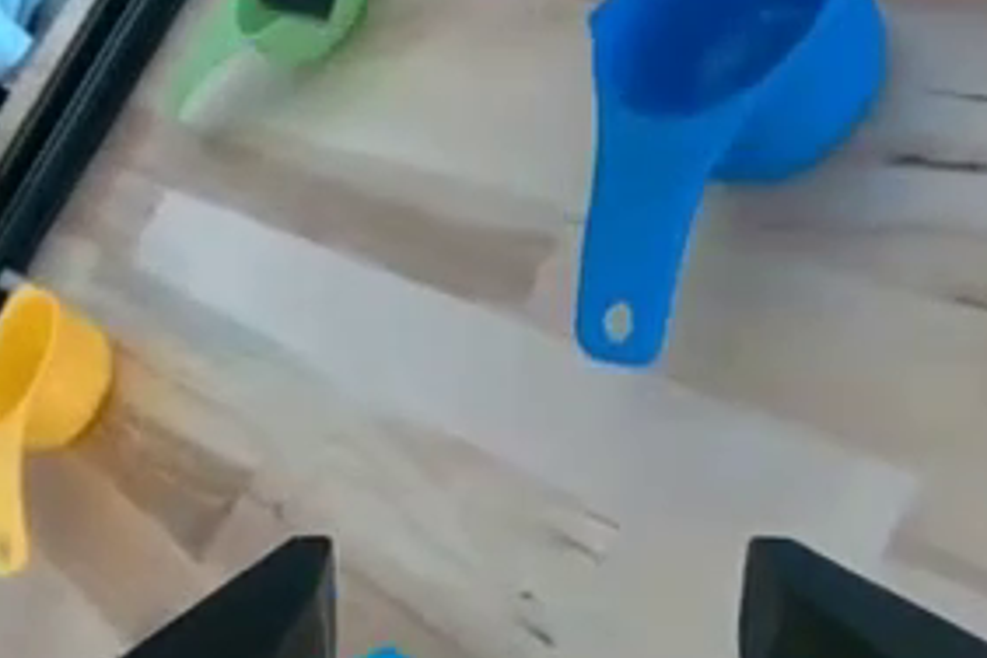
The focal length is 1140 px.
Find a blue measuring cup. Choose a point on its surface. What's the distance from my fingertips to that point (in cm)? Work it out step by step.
Where the fingertips would meet: at (548, 593), depth ≈ 10.9 cm
Blue measuring cup: at (740, 19), depth ≈ 33.8 cm
Forward = object depth - fingertip depth = 33.8 - 10.9 = 22.9 cm
Right of the fingertips ≈ 8.0 cm
Down from the fingertips ≈ -13.2 cm
Total distance = √(forward² + right² + down²) = √(22.9² + 8.0² + (-13.2)²) = 27.6 cm
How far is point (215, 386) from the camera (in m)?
0.485
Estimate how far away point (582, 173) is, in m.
0.391
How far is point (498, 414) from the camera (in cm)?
37.0
